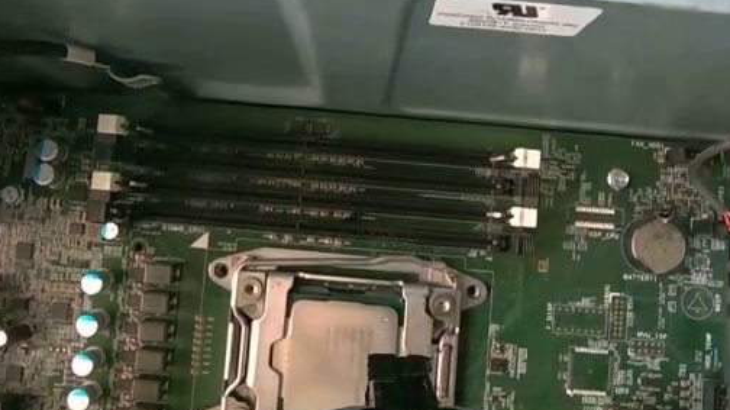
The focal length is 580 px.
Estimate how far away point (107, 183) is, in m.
0.199
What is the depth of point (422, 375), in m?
0.138
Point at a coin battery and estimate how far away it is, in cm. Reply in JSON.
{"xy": [651, 242], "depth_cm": 21.0}
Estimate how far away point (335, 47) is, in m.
0.141
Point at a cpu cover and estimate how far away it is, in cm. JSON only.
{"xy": [251, 319], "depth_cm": 21.0}
